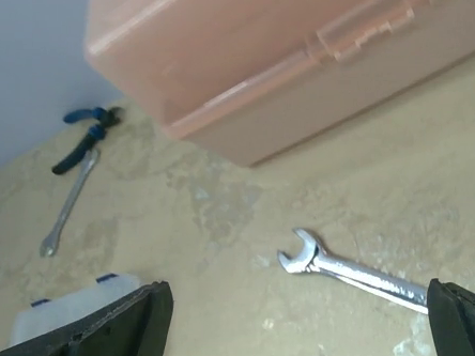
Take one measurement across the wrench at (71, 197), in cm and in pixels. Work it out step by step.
True size ≈ 17.2 cm
Opposite edges: (44, 257), (93, 149)
Apparent size = √((93 − 44)² + (257 − 149)²) = 119 px
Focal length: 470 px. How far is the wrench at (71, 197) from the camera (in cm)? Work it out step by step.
Depth = focal length × true size / apparent size = 470 × 17.2 / 119 = 67.9 cm
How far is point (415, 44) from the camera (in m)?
0.385
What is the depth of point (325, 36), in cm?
35.5
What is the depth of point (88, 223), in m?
0.638
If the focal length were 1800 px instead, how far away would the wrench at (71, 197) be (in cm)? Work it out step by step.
Depth = focal length × true size / apparent size = 1800 × 17.2 / 119 = 260.2 cm
